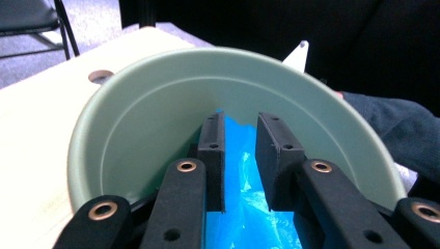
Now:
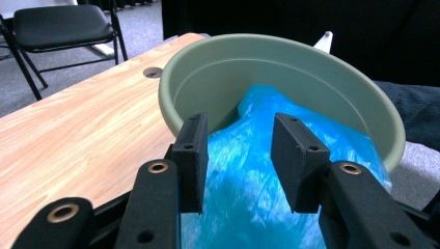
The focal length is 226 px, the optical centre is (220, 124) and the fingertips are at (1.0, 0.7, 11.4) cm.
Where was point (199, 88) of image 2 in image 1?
[149, 118]
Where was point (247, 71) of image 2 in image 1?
[211, 91]
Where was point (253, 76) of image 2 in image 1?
[219, 96]
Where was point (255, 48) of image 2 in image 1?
[221, 64]
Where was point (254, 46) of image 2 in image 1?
[220, 62]
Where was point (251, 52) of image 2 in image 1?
[216, 69]
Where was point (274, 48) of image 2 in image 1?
[244, 64]
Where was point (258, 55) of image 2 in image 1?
[225, 72]
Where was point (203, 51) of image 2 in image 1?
[159, 67]
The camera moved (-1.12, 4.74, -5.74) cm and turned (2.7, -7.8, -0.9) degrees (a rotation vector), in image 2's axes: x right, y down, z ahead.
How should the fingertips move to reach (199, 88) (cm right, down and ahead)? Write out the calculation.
Match in image 1: (149, 118)
Lens distortion: small
Corrected for the turn = (149, 118) rotated by (-2.7, 7.8, 0.9) degrees = (182, 128)
Disparity in y = 128 − 88 = 40 px
Pixels from centre = 128 − 124 = 4 px
Depth = (focal length × move down − pixels from centre × move ahead) / disparity = (226 × 4.74 − 4 × (-5.74)) / 40 = (1071.24 − (-22.96)) / 40 = 1094.2 / 40 = 27.4 cm
Right of the camera = (x − centre x) × depth / focal length = (199 − 220) × 27.4 / 226 = -2.5 cm
Down from the camera = (y − centre y) × depth / focal length = (88 − 124) × 27.4 / 226 = -4.4 cm
Offset = (right, down, depth) − fingertips = (-2.5, -4.4, 27.4) − (1.0, 0.7, 11.4) = (-3.5, -5.1, 16.0) cm
Between the fingers? no
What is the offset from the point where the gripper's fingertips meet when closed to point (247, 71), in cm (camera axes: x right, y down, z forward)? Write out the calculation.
Match in image 1: (211, 91)
Lens distortion: small
Corrected for the turn = (211, 91) rotated by (-2.7, 7.8, 0.9) degrees = (242, 102)
Disparity in y = 102 − 71 = 31 px
Pixels from centre = 102 − 124 = -22 px
Depth = (focal length × move down − pixels from centre × move ahead) / disparity = (226 × 4.74 − (-22) × (-5.74)) / 31 = (1071.24 − 126.28) / 31 = 944.96 / 31 = 30.5 cm
Right of the camera ≈ 3.7 cm
Down from the camera ≈ -7.3 cm
Offset = (right, down, depth) − fingertips = (3.7, -7.3, 30.5) − (1.0, 0.7, 11.4) = (2.7, -8.0, 19.1) cm
Between the fingers? no
